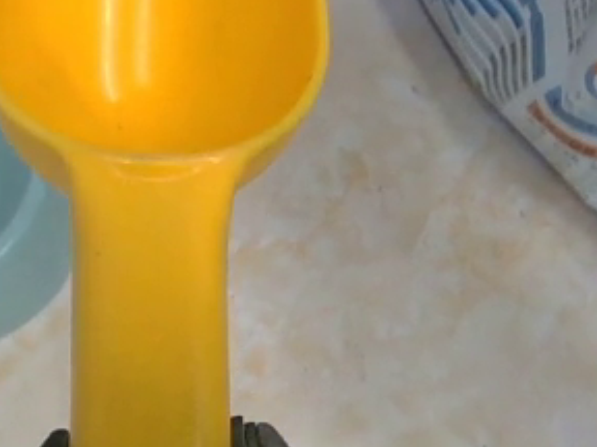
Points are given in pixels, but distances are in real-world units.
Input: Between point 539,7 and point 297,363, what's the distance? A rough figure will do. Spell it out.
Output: One hundred seventy-seven millimetres.
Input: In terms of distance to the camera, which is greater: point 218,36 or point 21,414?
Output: Point 21,414.
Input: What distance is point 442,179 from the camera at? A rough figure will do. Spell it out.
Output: Four hundred sixty-three millimetres.
